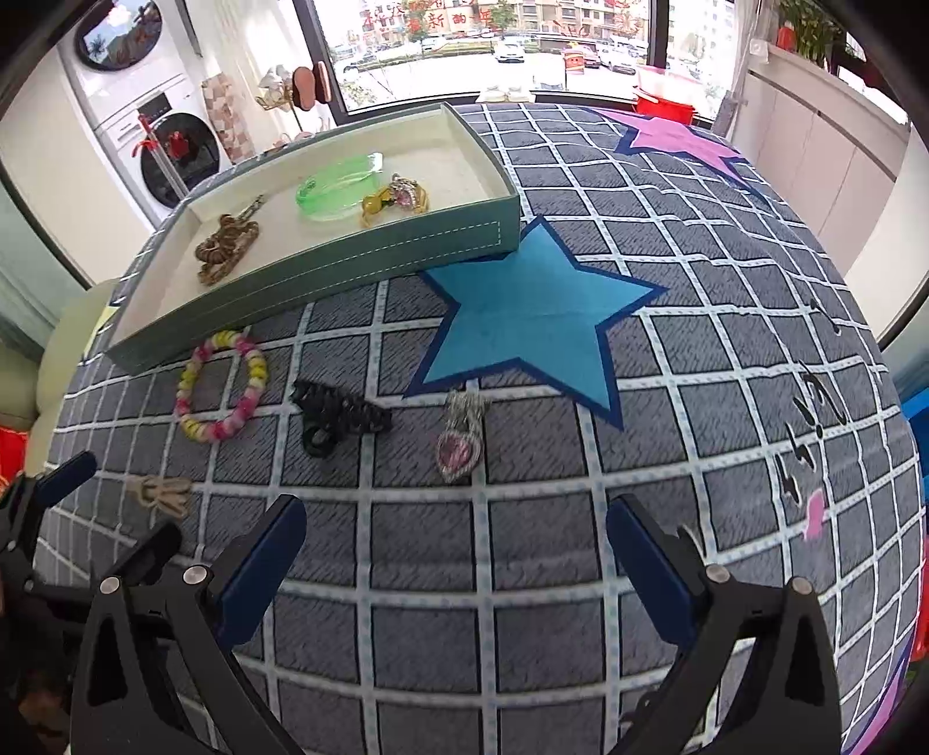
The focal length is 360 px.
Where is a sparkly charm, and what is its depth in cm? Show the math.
Pixel: (459, 441)
Edge pixels: (440, 435), (480, 439)
Size in the image = sqrt((480 - 440)^2 + (439 - 435)^2) = 40 px
True size ≈ 1.5 cm
Depth = focal length * true size / size in the image = 360 * 1.5 / 40 = 13.5 cm
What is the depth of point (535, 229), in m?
0.190
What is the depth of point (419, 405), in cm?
14.5
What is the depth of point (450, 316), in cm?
16.5
